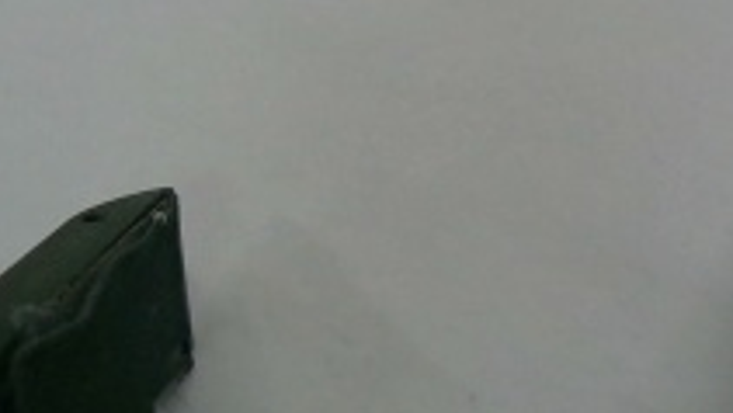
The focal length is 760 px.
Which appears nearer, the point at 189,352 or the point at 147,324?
the point at 147,324

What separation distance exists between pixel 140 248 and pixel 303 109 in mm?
49

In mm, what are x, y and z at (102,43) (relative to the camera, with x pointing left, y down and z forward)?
(44, -28, 131)

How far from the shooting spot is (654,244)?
10.7cm

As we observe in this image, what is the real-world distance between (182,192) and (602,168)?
64mm

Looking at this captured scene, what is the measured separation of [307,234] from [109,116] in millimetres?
39

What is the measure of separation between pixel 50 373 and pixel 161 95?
0.229 feet

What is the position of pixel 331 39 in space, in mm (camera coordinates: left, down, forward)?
(6, -28, 128)

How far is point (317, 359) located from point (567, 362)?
34 mm

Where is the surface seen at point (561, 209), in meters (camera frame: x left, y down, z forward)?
(-0.029, 0.000, 0.111)

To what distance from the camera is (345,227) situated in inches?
4.43

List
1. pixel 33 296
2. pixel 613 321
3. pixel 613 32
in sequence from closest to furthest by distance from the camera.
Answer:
pixel 33 296
pixel 613 321
pixel 613 32

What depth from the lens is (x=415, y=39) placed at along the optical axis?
0.126 m

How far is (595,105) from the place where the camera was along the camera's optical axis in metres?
0.118

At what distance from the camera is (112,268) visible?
7.4 cm

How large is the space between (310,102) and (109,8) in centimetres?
4.1

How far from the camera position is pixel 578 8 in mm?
127

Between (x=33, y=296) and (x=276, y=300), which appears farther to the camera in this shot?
(x=276, y=300)

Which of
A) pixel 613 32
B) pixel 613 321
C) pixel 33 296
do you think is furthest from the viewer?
pixel 613 32

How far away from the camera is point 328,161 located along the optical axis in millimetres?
118

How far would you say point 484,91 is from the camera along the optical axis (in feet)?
0.396

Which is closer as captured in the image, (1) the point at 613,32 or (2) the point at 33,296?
(2) the point at 33,296

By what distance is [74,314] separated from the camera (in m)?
0.067
